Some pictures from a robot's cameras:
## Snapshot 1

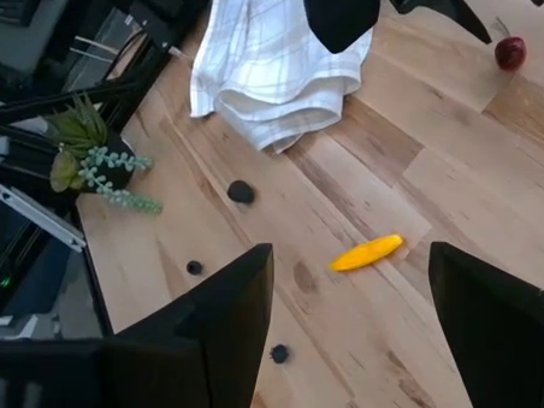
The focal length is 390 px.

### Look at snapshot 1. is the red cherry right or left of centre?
right

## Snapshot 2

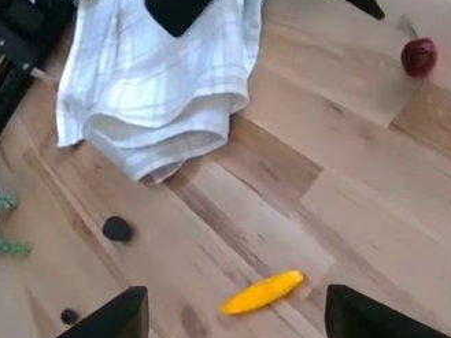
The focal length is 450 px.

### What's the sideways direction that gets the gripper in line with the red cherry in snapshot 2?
right

